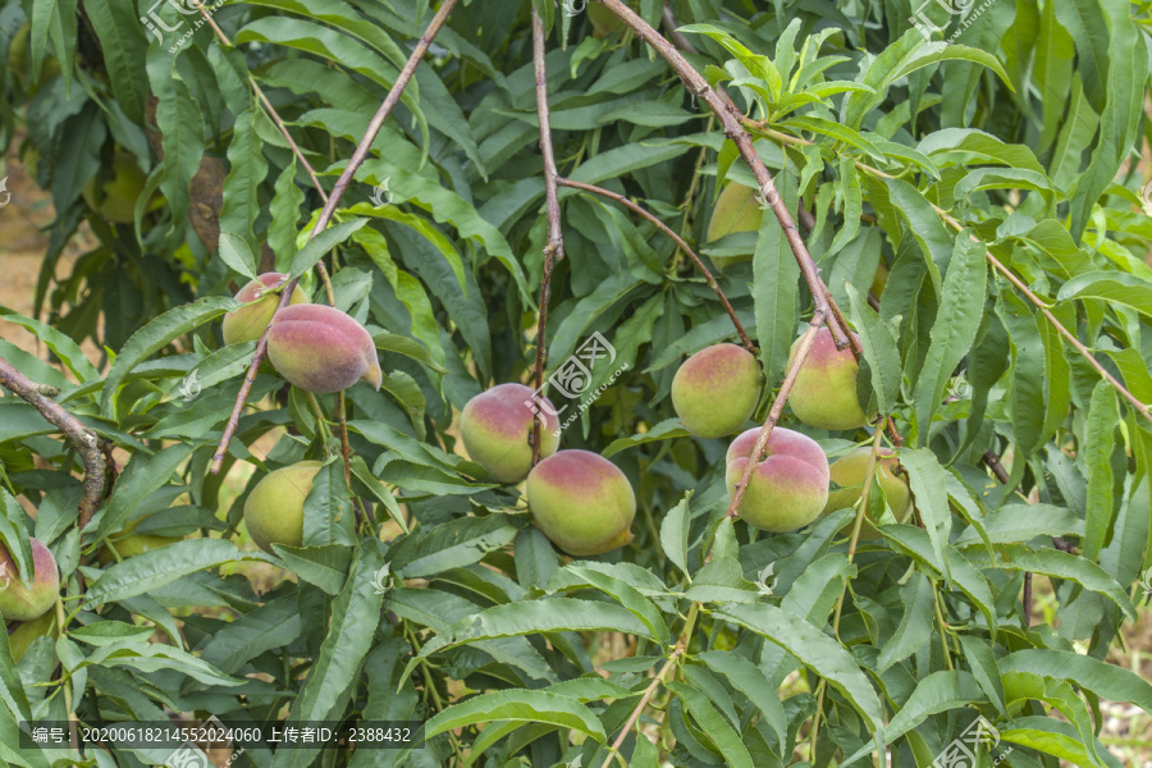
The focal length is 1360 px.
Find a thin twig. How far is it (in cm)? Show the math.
Position in the image: (850, 557)
Endpoints: (812, 759), (878, 429)
Apparent size = sqrt((878 - 812)^2 + (759 - 429)^2) = 337 px
True size ≈ 17.9 cm
Distance = focal length * true size / apparent size = 1360 * 17.9 / 337 = 72.2 cm
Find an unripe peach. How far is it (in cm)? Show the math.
Position in the image: (321, 348)
Endpoints: (272, 329), (383, 374)
Apparent size = sqrt((383 - 272)^2 + (374 - 329)^2) = 120 px
True size ≈ 6.6 cm
Distance = focal length * true size / apparent size = 1360 * 6.6 / 120 = 74.8 cm
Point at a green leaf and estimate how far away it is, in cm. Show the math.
Position in the image: (535, 621)
Endpoints: (425, 644), (640, 621)
Apparent size = sqrt((640 - 425)^2 + (644 - 621)^2) = 216 px
True size ≈ 10.4 cm
Distance = focal length * true size / apparent size = 1360 * 10.4 / 216 = 65.5 cm
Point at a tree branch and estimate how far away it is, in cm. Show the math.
Position in the image: (552, 214)
Endpoints: (533, 7), (536, 464)
Apparent size = sqrt((536 - 533)^2 + (464 - 7)^2) = 457 px
True size ≈ 26.9 cm
Distance = focal length * true size / apparent size = 1360 * 26.9 / 457 = 80.1 cm
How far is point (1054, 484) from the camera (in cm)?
98.2
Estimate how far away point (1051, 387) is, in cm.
74.9
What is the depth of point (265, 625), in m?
0.815
